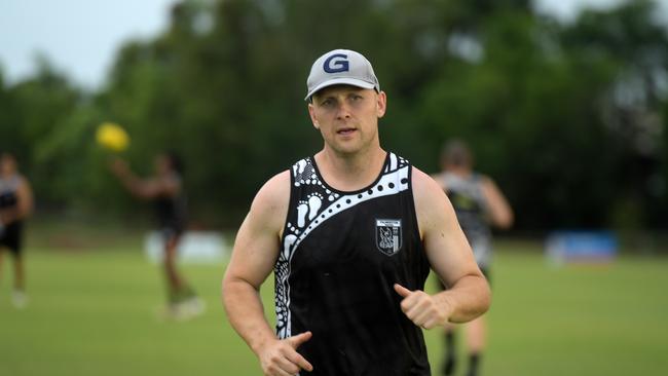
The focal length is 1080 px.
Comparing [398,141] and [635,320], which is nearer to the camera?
[635,320]

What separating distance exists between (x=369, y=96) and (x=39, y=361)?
872 centimetres

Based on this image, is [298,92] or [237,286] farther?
[298,92]

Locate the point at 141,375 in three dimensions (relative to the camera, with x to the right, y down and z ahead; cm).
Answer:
(-205, 199, 1144)

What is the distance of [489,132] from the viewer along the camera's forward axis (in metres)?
67.8

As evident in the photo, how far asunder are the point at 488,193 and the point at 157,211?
25.5 feet

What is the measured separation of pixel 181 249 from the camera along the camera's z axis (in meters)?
40.6

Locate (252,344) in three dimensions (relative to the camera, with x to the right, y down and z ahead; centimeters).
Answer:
(-35, 67, 458)

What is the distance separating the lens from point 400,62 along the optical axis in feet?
232

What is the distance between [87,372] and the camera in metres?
11.6

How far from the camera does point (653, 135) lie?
66438mm

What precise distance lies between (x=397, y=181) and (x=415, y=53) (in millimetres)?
74850

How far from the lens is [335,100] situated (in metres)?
4.62

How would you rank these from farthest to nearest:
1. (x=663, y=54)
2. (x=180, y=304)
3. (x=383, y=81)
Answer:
(x=663, y=54) > (x=383, y=81) > (x=180, y=304)

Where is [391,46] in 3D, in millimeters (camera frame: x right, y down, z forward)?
(3474, -8607, 65500)

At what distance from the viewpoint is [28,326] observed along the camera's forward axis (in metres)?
16.2

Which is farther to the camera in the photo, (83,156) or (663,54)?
(663,54)

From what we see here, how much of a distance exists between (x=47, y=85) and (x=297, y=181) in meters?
76.5

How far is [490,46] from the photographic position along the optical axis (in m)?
72.9

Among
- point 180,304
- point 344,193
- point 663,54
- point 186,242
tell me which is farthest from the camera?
point 663,54

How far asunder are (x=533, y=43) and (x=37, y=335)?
61975 mm

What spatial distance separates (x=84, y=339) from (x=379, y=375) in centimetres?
1088

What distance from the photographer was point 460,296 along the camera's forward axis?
4477 millimetres
